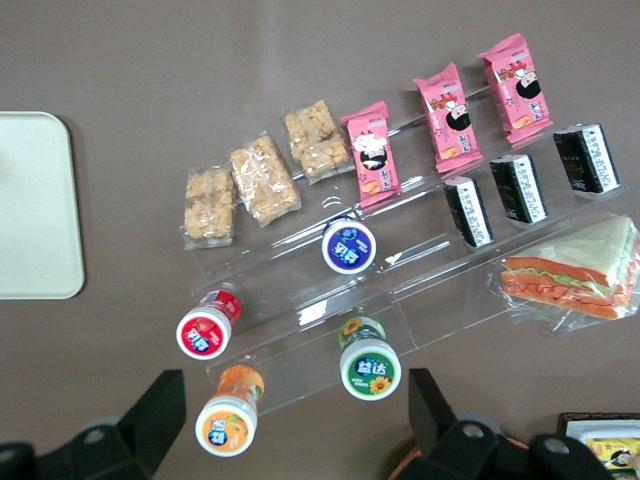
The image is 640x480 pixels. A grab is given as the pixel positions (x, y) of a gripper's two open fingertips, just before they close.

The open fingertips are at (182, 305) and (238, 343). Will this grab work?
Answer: Yes

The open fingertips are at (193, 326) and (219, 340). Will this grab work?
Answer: No

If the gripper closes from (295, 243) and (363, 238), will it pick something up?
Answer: No

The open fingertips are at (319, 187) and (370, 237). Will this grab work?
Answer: No

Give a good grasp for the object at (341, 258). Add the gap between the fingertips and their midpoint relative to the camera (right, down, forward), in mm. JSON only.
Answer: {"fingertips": [[315, 255], [378, 229]], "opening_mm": 75, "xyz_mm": [24, 2, 422]}

